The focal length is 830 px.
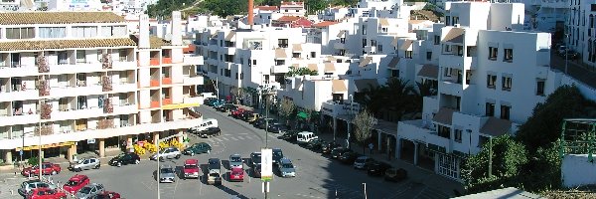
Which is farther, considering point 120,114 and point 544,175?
point 120,114

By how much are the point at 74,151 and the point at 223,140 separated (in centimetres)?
1185

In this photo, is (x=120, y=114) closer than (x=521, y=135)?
No

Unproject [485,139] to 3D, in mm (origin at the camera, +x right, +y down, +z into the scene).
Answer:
(10688, 2296, 47469)

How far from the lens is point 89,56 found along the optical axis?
180 ft

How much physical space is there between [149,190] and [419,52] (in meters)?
26.5

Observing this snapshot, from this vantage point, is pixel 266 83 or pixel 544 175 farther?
pixel 266 83

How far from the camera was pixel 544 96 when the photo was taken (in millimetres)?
47031

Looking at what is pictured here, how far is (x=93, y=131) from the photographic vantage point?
180ft

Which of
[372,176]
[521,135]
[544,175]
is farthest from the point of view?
[372,176]

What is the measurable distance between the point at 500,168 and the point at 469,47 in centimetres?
1610

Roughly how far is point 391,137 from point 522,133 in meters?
16.0

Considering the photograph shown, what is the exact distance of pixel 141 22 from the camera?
55719 mm

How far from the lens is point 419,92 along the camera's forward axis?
59.8 meters

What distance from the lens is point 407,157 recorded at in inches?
2172

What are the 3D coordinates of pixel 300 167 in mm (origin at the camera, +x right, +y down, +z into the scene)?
(158, 4326, 52875)

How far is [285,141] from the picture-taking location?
203 feet

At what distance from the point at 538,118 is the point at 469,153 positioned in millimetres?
7260

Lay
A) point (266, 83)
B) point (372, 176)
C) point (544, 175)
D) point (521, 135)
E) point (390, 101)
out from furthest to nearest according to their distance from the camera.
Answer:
point (266, 83) → point (390, 101) → point (372, 176) → point (521, 135) → point (544, 175)

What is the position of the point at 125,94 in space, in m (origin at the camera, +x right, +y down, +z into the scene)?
(-11.83, -0.38, 57.09)

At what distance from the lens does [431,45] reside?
203ft

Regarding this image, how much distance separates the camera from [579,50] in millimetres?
65812

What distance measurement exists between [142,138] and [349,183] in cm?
1777
